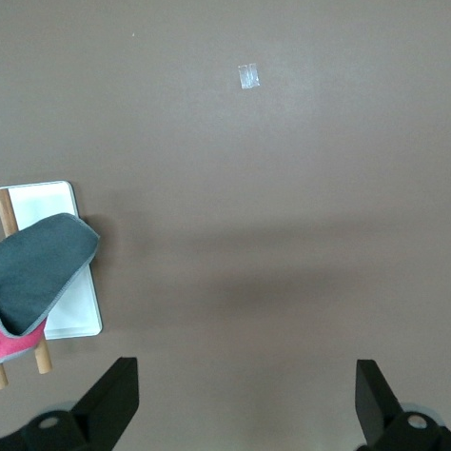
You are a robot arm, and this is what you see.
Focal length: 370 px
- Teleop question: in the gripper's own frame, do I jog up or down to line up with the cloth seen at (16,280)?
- It's down in the gripper's frame.
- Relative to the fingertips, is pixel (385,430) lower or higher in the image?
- In the image, pixel (385,430) appears lower than the fingertips.
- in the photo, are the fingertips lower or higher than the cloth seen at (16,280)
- The fingertips are lower in the photo.
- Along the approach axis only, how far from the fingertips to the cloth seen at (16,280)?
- Looks like 0.271 metres.
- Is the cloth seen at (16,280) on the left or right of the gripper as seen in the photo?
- Left, no doubt.
